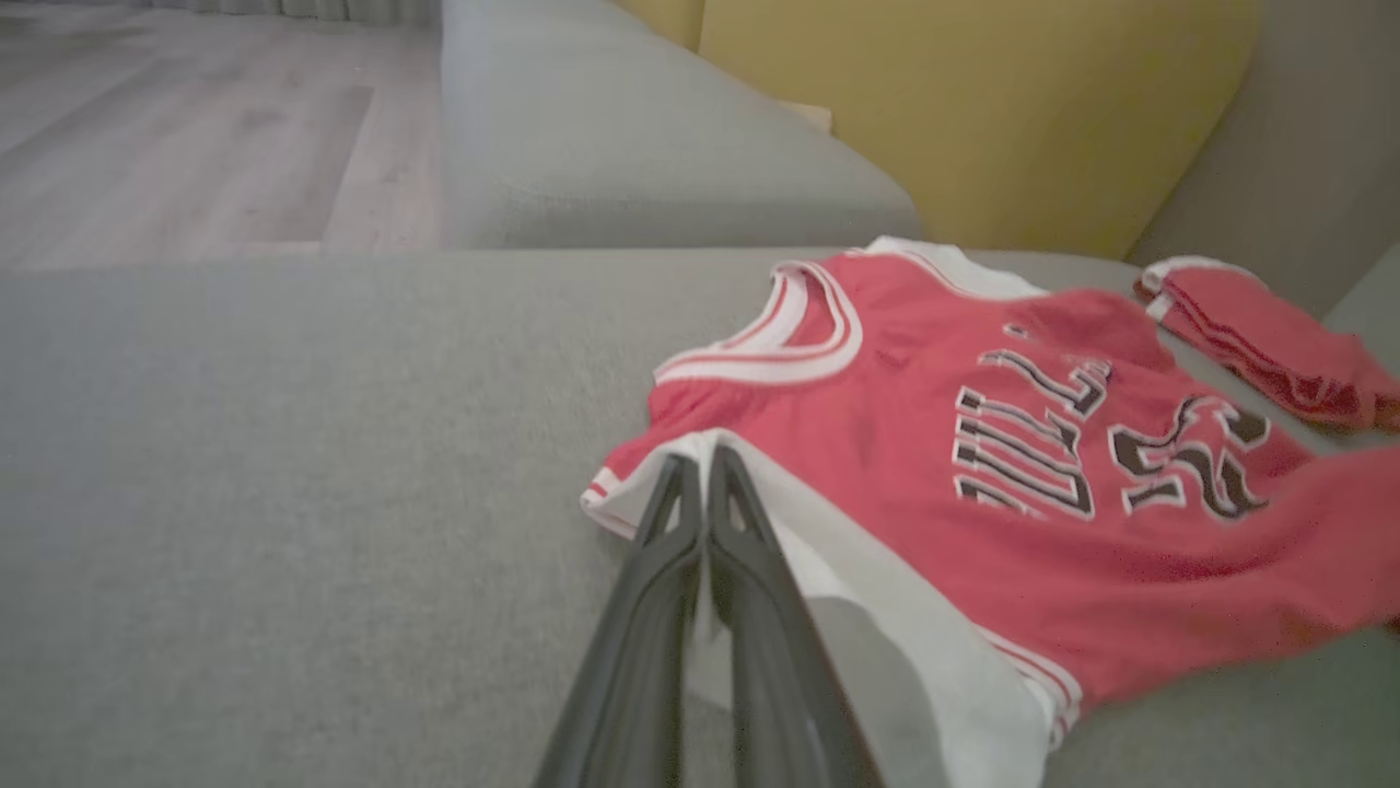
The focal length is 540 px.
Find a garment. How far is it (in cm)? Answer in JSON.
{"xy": [1081, 532], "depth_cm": 18.3}
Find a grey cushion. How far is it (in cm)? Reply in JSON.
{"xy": [615, 149], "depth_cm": 56.2}
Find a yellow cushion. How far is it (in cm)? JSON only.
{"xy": [1033, 107], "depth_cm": 59.8}
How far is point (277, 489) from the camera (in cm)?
16.9
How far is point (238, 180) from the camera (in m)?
1.14
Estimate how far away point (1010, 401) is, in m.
0.25
